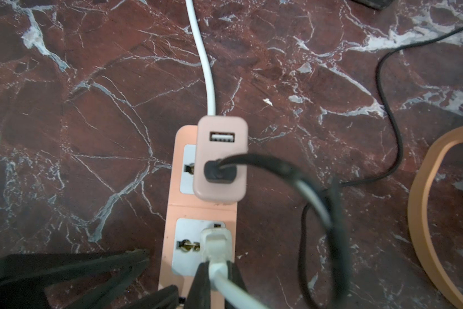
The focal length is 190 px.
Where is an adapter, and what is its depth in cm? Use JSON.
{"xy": [222, 132], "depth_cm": 9.9}
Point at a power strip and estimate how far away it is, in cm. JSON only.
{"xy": [192, 214], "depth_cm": 13.2}
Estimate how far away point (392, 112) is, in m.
0.172
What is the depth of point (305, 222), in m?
0.157
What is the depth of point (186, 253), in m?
0.127
